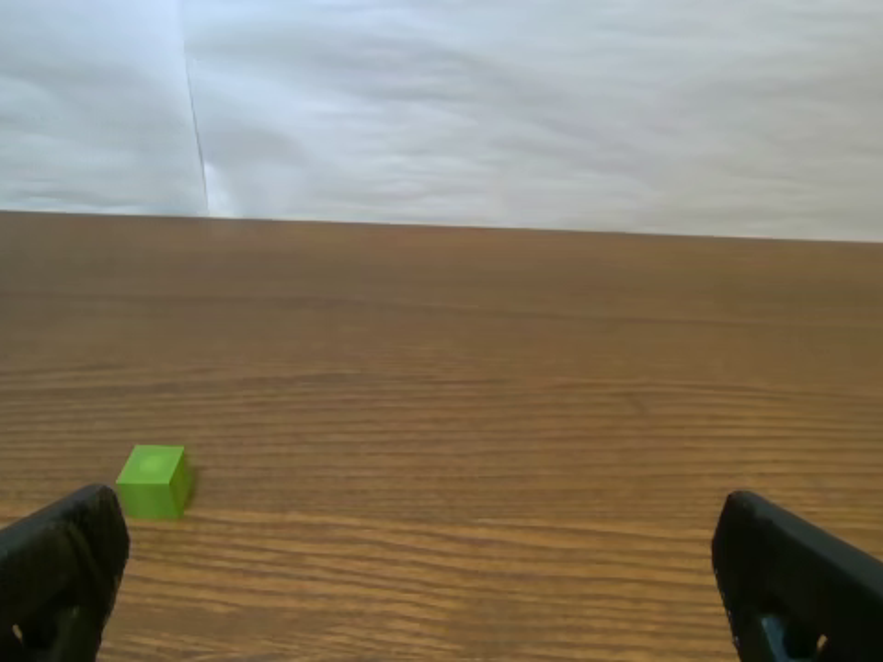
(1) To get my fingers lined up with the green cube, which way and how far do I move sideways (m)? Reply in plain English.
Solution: From here, 0.133 meters to the left.
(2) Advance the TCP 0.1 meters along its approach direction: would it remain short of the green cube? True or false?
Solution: true
